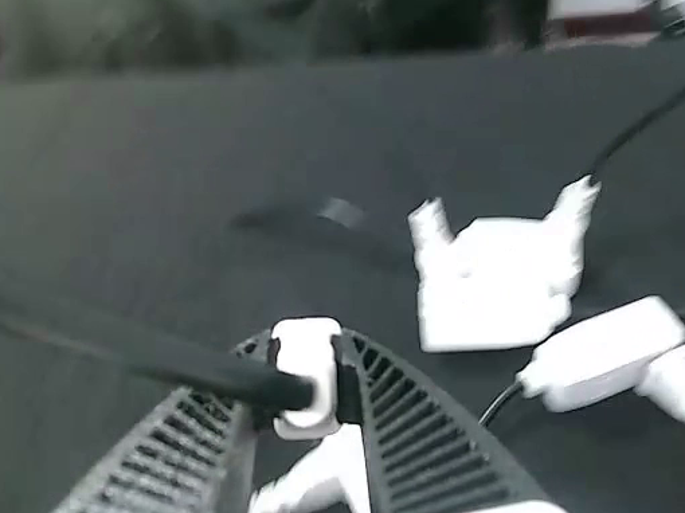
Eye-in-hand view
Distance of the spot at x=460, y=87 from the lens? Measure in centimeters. Around 35.4 cm.
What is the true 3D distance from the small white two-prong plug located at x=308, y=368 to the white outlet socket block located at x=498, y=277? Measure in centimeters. Around 16.5 cm.
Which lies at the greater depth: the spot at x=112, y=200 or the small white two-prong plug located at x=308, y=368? The spot at x=112, y=200.
